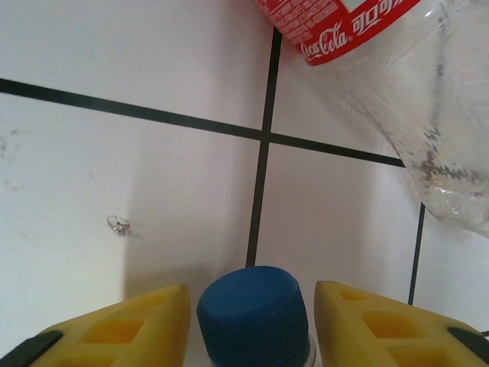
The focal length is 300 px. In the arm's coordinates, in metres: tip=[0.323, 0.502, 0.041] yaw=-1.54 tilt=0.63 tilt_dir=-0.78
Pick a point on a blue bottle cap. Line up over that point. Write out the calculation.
Blue bottle cap: at (254, 313)
Where the gripper would land: (250, 298)
Error right in the image ≈ -0.008 m
Error up in the image ≈ 0.004 m
Image right, in the arm's axes = (cos(yaw), sin(yaw)) = (cos(-1.54), sin(-1.54)) = (0.031, -1.000)
Image up, in the arm's axes = (-sin(yaw), cos(yaw)) = (1.000, 0.031)
Move = error right × image right + error up × image up = -0.008 × (0.031, -1.000) + 0.004 × (1.000, 0.031) = (0.004, 0.008) m
Goal = tip + move = (0.323, 0.502) + (0.004, 0.008) = (0.327, 0.510) m
Distance to move = √(0.004² + 0.008²) = 0.009 m
Lined up already (within 0.02 m)? 0.009 < 0.02, so yes
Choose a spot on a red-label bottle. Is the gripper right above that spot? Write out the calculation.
Red-label bottle: at (382, 77)
Where the gripper would land: (250, 298)
Error right in the image ≈ 0.081 m
Error up in the image ≈ 0.082 m
Image right, in the arm's axes = (cos(yaw), sin(yaw)) = (cos(-1.54), sin(-1.54)) = (0.031, -1.000)
Image up, in the arm's axes = (-sin(yaw), cos(yaw)) = (1.000, 0.031)
Move = error right × image right + error up × image up = 0.081 × (0.031, -1.000) + 0.082 × (1.000, 0.031) = (0.085, -0.078) m
Goal = tip + move = (0.323, 0.502) + (0.085, -0.078) = (0.408, 0.424) m
Distance to move = √(0.085² + (-0.078)²) = 0.115 m
Lined up (within 0.02 m)? 0.115 ≥ 0.02, so no
